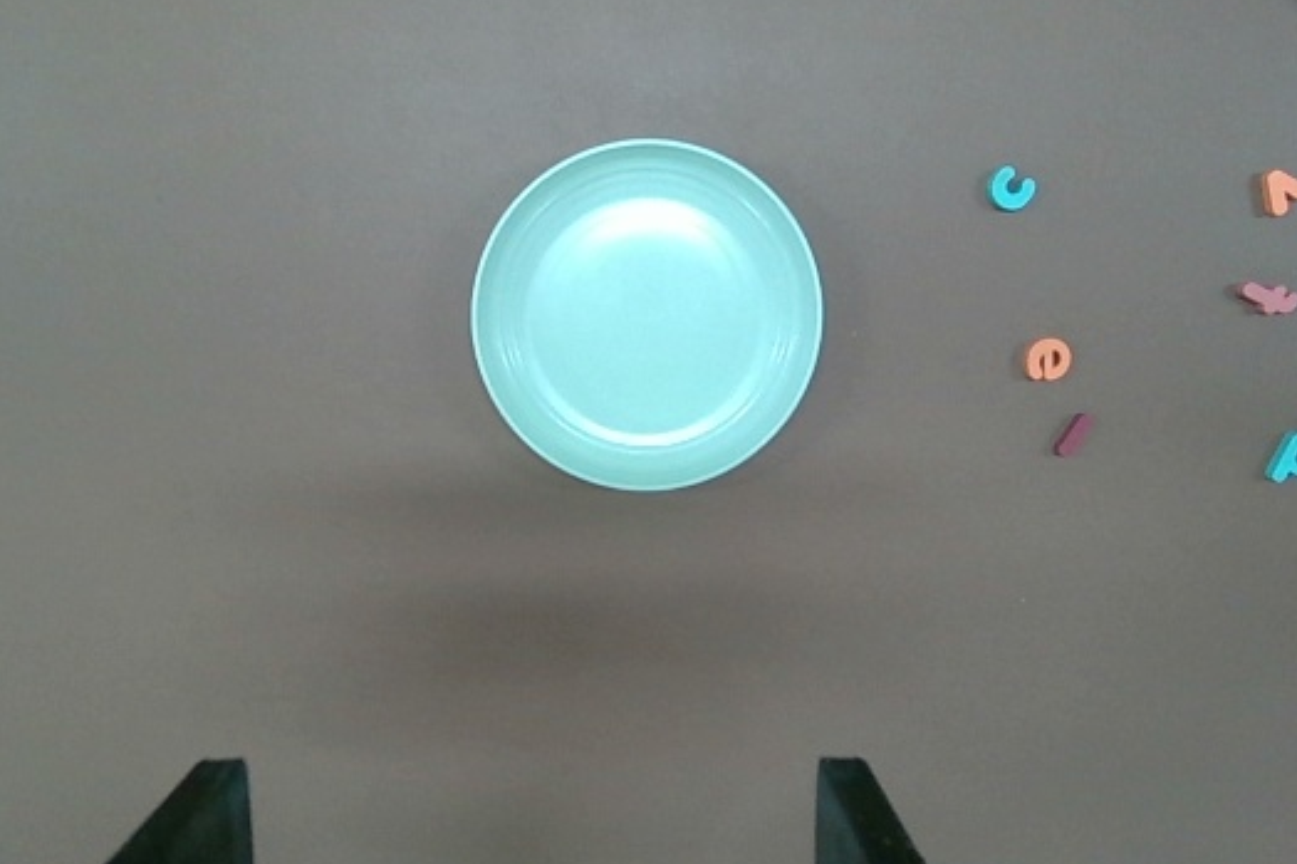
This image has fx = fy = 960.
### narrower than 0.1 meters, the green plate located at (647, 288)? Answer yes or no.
no

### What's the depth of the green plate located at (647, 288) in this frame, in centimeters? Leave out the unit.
55.2

